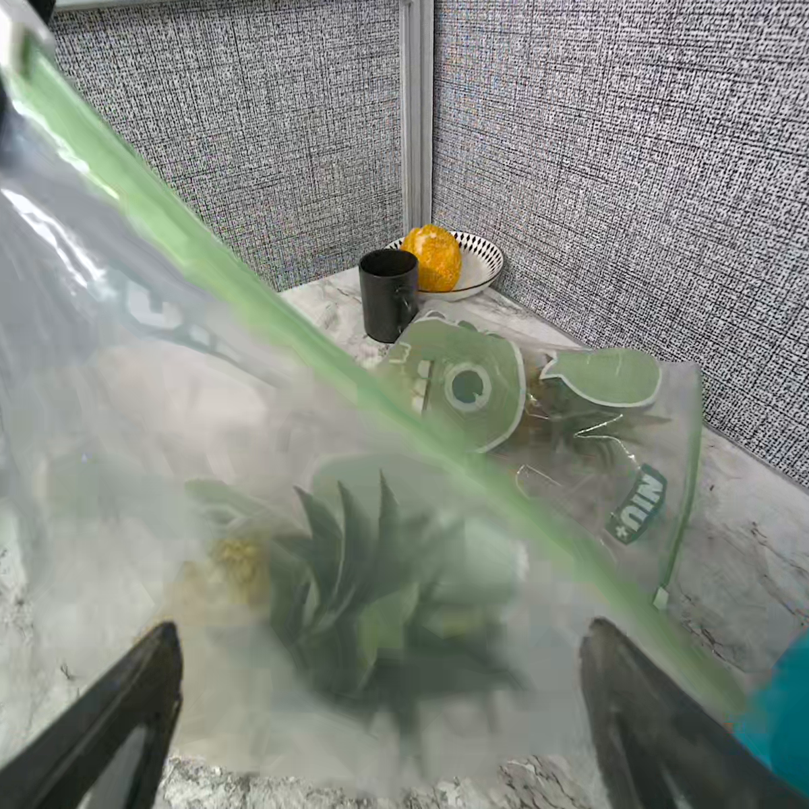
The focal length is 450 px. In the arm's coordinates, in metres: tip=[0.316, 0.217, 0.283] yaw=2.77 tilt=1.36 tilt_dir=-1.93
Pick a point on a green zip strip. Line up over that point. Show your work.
Green zip strip: at (42, 96)
Spot straight below the gripper: below the image
Gap right in the image ~ -0.067 m
Gap up in the image ~ 0.063 m
Image right, in the arm's axes = (cos(yaw), sin(yaw)) = (cos(2.77), sin(2.77)) = (-0.932, 0.363)
Image up, in the arm's axes = (-sin(yaw), cos(yaw)) = (-0.363, -0.932)
Move = gap right * image right + gap up * image up = -0.067 * (-0.932, 0.363) + 0.063 * (-0.363, -0.932) = (0.040, -0.083) m
New position = tip + move = (0.316, 0.217) + (0.040, -0.083) = (0.356, 0.134) m
Length of the move = sqrt(0.040**2 + (-0.083)**2) = 0.092 m
Lined up before moving (within 0.02 m)? 0.092 >= 0.02, so no
